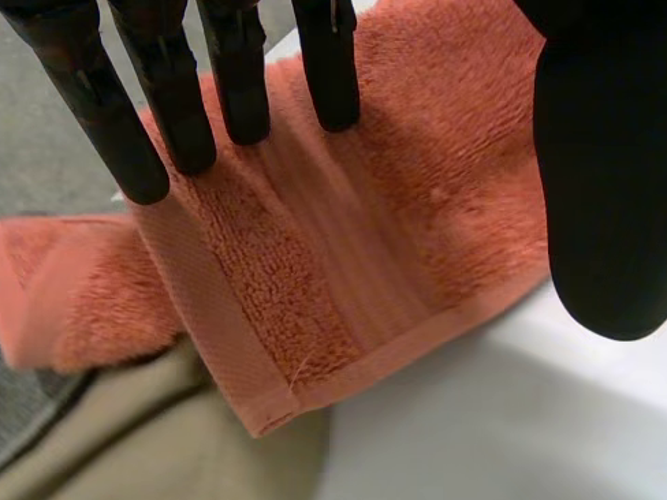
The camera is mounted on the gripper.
the spot at (175,232) observed depth (cm): 15.2
the spot at (33,377) distance from viewpoint (cm): 21.3
the spot at (74,399) observed depth (cm): 20.1
estimated depth of the spot at (306,174) (cm): 16.4
the spot at (336,414) depth (from camera) (cm): 16.6
